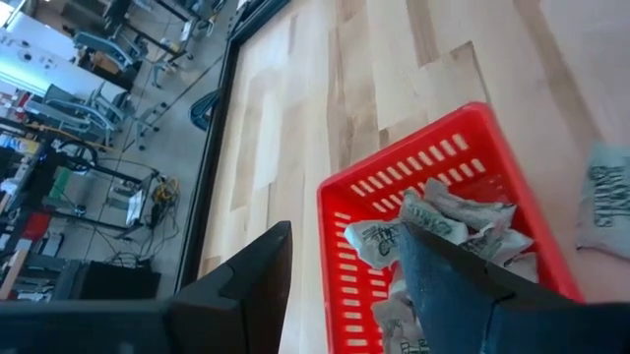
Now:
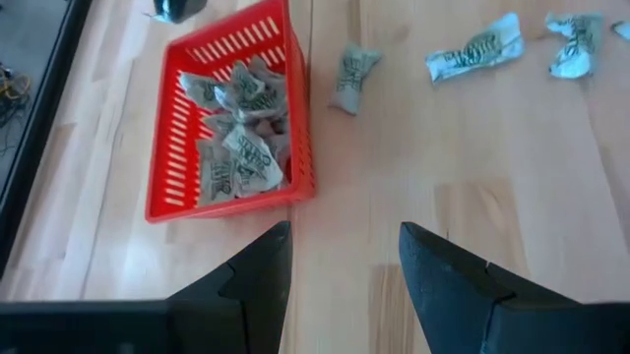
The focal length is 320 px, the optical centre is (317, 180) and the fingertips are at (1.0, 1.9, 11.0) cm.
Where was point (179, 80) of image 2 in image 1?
[342, 231]
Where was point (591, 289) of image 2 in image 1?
out of view
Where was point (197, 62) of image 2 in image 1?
[355, 196]
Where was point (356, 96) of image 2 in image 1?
out of view
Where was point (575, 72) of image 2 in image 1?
out of view
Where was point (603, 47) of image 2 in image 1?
out of view
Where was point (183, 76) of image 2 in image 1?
[349, 229]
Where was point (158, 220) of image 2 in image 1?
out of view
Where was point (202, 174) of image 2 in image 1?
[389, 349]
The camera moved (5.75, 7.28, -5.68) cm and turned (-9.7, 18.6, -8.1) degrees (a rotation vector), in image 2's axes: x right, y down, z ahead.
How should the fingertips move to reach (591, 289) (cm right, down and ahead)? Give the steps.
Same point in image 1: out of view, so can't triangulate
Depth by eye ≈ 15.8 cm
Right of the camera ≈ 13.7 cm
Down from the camera ≈ 5.5 cm
Offset = (right, down, depth) − fingertips = (13.7, 5.5, 15.8) − (1.0, 1.9, 11.0) = (12.7, 3.6, 4.8) cm
Would the fingertips close on that exact spot? no
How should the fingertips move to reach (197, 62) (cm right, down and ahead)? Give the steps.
Same point in image 1: (355, 196)
Lens distortion: small
With the camera's turn undone = (355, 196) rotated by (9.7, -18.6, 8.1) degrees = (251, 139)
Parallax in y = 139 − 62 = 77 px
Pixels from centre = 139 − 180 = -41 px
Depth = (focal length × move down − pixels from centre × move ahead) ÷ parallax = (320 × 7.28 − (-41) × (-5.68)) ÷ 77 = (2329.6 − 232.88) ÷ 77 = 2096.72 ÷ 77 = 27.2 cm
Right of the camera = (x − centre x) × depth ÷ focal length = (197 − 317) × 27.2 ÷ 320 = -10.2 cm
Down from the camera = (y − centre y) × depth ÷ focal length = (62 − 180) × 27.2 ÷ 320 = -10.0 cm
Offset = (right, down, depth) − fingertips = (-10.2, -10.0, 27.2) − (1.0, 1.9, 11.0) = (-11.2, -11.9, 16.2) cm
Would the fingertips close on that exact spot? no
